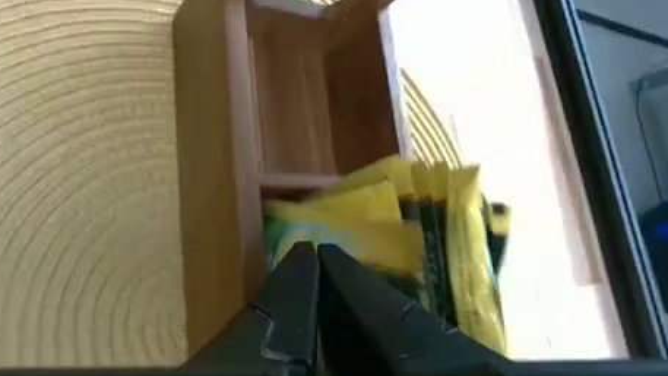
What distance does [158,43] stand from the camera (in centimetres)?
18.3

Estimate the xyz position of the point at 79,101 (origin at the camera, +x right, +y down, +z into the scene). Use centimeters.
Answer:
(-9.0, -3.1, 15.9)

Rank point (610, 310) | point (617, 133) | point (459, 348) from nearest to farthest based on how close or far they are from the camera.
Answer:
point (459, 348) → point (610, 310) → point (617, 133)

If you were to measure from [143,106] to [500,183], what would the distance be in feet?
0.710

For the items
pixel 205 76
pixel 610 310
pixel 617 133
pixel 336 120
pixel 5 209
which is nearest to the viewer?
pixel 5 209

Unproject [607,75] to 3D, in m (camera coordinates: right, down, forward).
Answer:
(1.341, -0.558, 2.507)

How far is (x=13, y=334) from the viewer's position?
0.130 metres

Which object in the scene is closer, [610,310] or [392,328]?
[392,328]

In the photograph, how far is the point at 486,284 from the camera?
0.421 ft

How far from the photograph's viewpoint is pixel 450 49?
30.6 cm

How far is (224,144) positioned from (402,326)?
3.84 inches

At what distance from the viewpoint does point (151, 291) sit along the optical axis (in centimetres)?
15.8

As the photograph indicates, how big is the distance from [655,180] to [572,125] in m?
2.567

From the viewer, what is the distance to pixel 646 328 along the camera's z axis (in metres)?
0.353

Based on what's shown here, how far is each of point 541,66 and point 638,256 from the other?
15.4 cm

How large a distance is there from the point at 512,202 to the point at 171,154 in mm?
214

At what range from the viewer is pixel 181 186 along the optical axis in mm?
172

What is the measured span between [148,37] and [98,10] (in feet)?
0.066

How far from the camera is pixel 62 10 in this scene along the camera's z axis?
0.534 ft

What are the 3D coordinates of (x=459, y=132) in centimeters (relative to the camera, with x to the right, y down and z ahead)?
(7.3, -3.3, 29.0)

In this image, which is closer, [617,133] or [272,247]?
[272,247]

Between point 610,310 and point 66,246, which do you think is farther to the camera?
point 610,310

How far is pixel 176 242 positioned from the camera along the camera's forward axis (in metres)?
0.168
